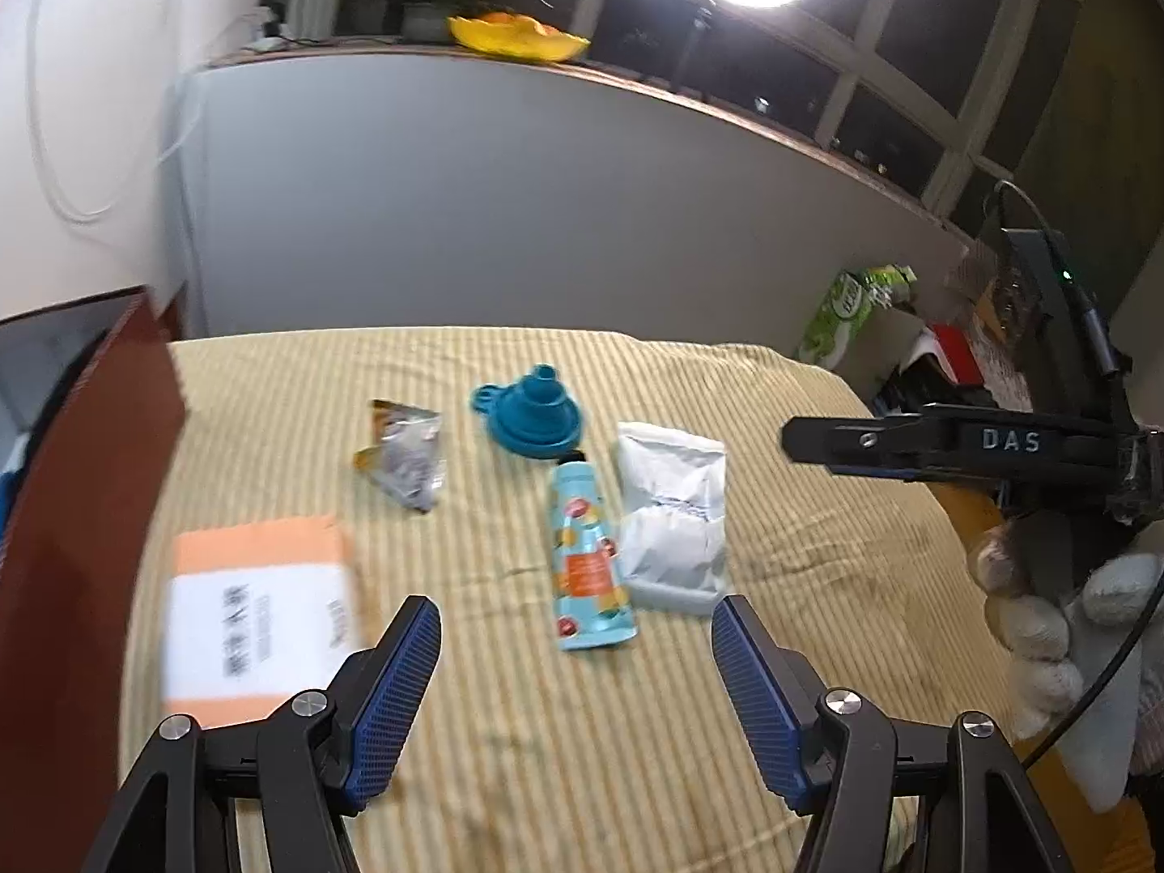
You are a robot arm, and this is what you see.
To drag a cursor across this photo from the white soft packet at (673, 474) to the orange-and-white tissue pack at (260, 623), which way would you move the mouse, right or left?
left
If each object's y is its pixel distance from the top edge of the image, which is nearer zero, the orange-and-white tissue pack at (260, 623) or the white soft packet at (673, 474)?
the white soft packet
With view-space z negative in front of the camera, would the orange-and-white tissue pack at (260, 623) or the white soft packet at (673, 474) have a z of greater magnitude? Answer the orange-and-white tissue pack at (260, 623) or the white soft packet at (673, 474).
the white soft packet
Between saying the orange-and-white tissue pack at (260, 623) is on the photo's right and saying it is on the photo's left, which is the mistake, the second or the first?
the first
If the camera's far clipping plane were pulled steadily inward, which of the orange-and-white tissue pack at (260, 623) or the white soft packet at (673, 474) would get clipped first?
the white soft packet
